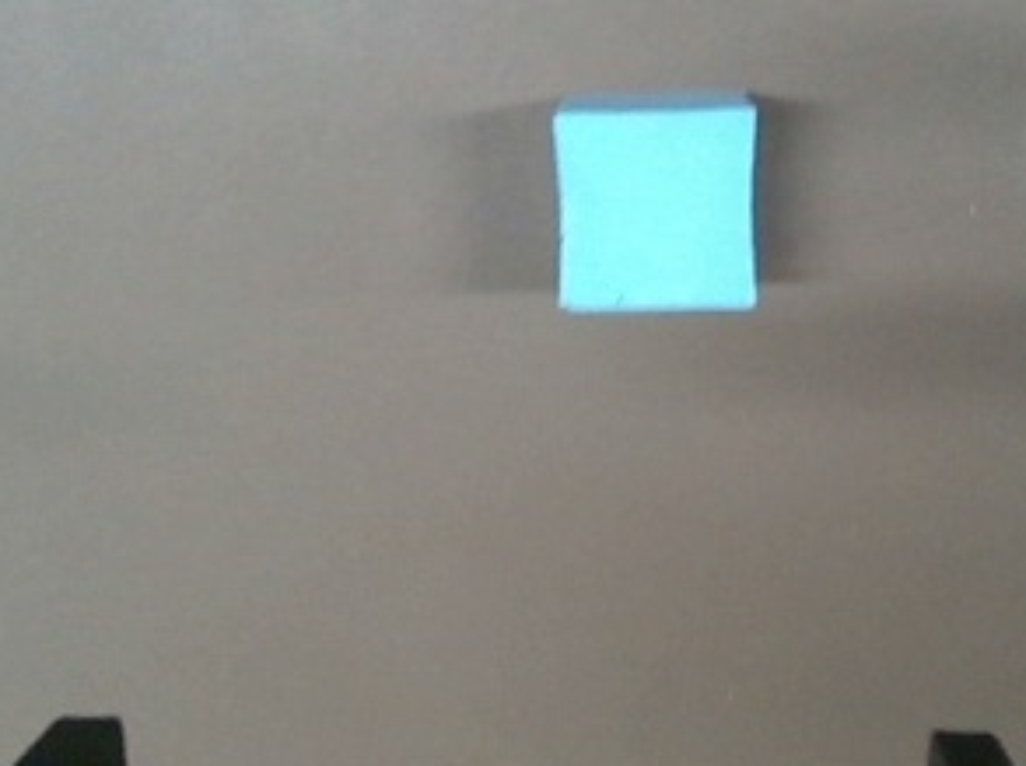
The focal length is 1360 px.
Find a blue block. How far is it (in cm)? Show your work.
Location: (653, 166)
Endpoints: (654, 96), (654, 309)
Apparent size = 309 - 96 = 213 px
Real size ~ 6.3 cm
Depth = focal length * real size / apparent size = 1360 * 6.3 / 213 = 40.2 cm
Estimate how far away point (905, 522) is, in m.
0.480
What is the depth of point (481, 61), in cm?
45.1
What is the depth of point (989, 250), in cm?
45.8
